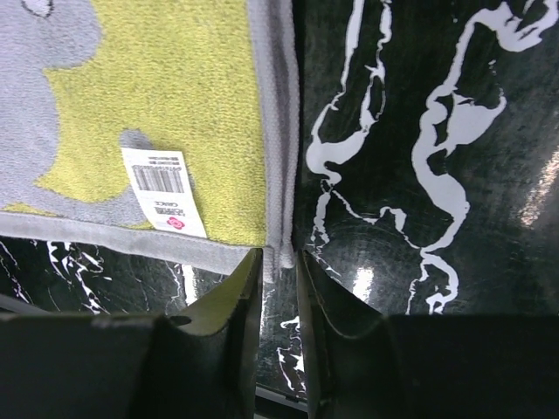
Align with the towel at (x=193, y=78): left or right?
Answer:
My answer: left.
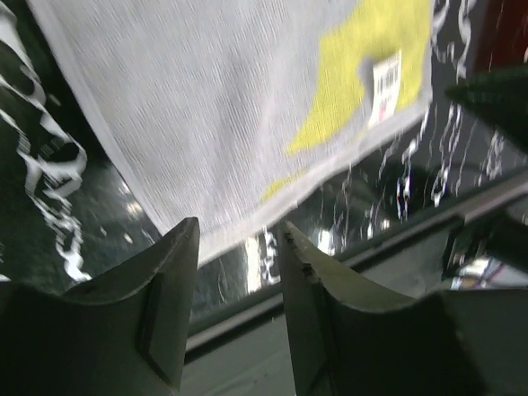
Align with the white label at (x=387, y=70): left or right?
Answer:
My answer: right.
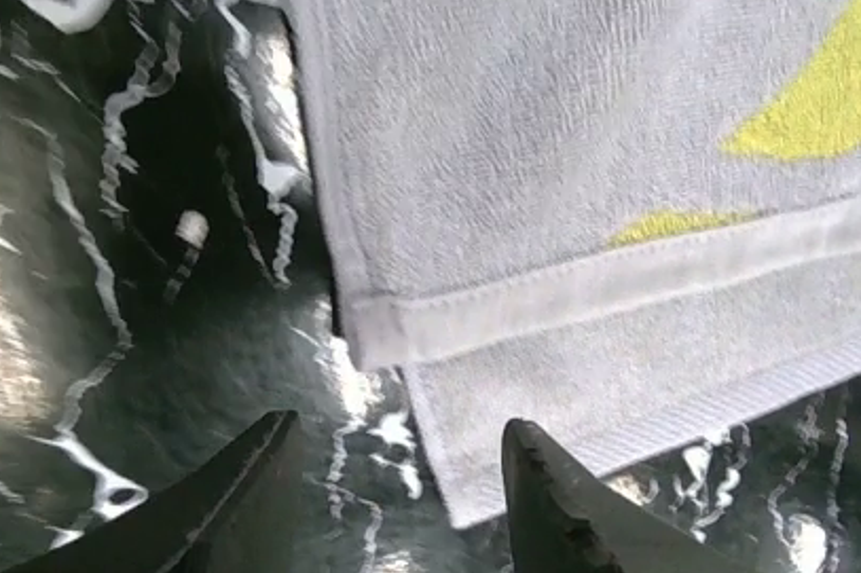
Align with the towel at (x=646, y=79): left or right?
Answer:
My answer: right.
